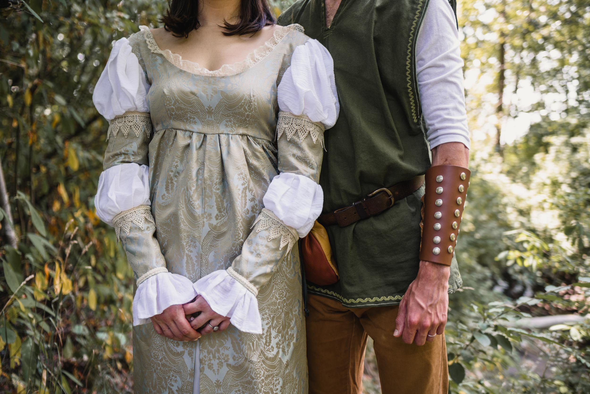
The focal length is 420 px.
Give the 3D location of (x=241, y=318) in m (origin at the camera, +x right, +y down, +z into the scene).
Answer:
(-0.14, 0.32, 1.09)

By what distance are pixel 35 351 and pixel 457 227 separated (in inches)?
60.4

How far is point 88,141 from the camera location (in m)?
2.94

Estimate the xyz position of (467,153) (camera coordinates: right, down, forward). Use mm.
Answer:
(501, -126, 1216)

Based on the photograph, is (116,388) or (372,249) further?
(116,388)

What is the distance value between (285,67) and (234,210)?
0.45m

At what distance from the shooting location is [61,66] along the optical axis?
2373 mm

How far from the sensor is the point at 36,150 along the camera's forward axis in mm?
2494

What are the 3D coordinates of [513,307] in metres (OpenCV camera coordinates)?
(0.99, 0.50, 1.90)

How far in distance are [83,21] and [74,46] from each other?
0.49 metres

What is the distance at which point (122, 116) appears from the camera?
4.15 ft

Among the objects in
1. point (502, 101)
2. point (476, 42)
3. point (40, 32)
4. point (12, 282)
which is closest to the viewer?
point (12, 282)

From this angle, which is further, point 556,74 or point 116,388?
point 556,74

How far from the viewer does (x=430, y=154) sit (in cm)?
129

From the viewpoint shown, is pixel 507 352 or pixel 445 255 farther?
pixel 507 352

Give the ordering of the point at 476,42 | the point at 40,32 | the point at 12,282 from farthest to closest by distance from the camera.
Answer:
the point at 476,42
the point at 40,32
the point at 12,282

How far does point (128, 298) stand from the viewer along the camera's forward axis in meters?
2.37

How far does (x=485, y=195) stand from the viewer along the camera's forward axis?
5.54m

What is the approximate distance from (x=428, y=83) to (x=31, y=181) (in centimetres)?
210

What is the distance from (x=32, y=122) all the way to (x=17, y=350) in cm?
124

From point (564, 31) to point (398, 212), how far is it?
4.92 m

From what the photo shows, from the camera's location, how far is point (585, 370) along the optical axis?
221 cm

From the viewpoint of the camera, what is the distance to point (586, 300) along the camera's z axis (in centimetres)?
237
